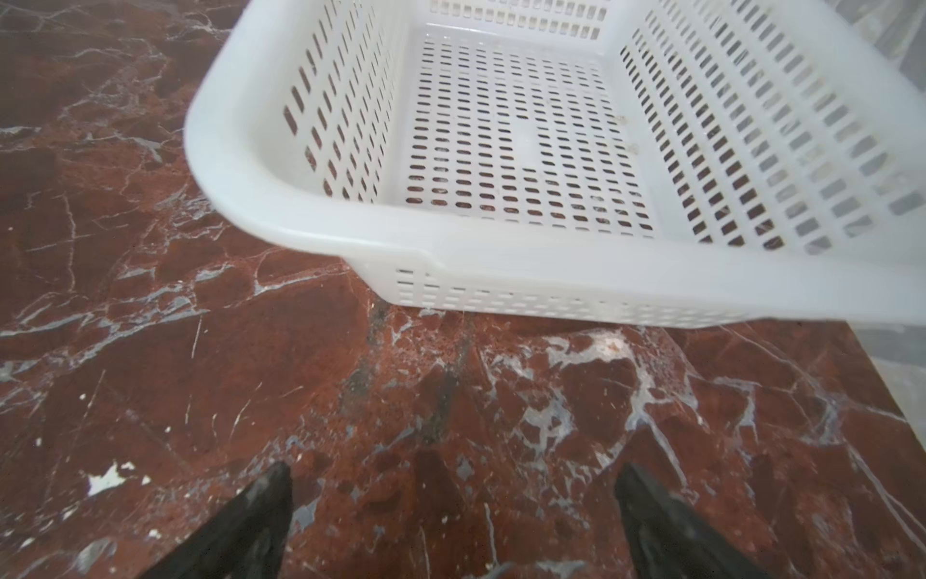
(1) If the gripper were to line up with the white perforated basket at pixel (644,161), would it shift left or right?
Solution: Right!
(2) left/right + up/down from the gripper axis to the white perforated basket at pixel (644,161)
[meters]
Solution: Move the gripper 0.151m right and 0.058m up.
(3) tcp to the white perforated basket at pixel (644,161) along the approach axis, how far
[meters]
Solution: 0.201m ahead.
